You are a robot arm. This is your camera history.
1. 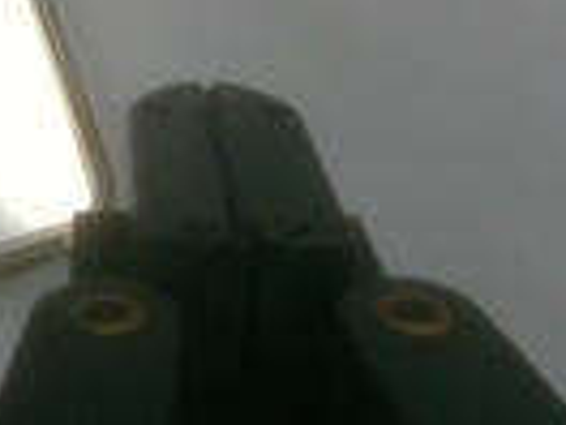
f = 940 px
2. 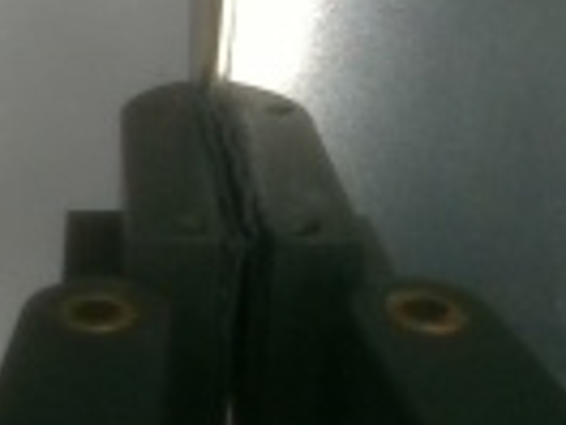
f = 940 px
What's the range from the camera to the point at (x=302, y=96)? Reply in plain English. I'd say 14.4 centimeters.
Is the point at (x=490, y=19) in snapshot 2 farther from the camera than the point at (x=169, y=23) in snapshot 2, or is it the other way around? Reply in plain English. The point at (x=169, y=23) in snapshot 2 lies farther out.
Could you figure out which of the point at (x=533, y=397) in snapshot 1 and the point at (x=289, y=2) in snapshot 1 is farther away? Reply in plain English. The farther one is the point at (x=289, y=2) in snapshot 1.
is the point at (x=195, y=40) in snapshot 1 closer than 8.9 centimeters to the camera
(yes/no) no
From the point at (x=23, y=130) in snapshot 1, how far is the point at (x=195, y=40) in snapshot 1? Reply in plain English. 3.7 centimeters
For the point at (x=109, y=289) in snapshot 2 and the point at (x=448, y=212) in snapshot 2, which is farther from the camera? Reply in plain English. The point at (x=448, y=212) in snapshot 2 is further away.
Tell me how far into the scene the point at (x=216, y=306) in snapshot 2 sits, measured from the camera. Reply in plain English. Roughly 8.2 centimeters from the viewpoint.
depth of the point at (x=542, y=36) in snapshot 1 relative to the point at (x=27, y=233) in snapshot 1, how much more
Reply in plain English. by 2.8 centimeters
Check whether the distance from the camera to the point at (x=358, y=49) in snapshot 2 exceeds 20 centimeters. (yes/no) no
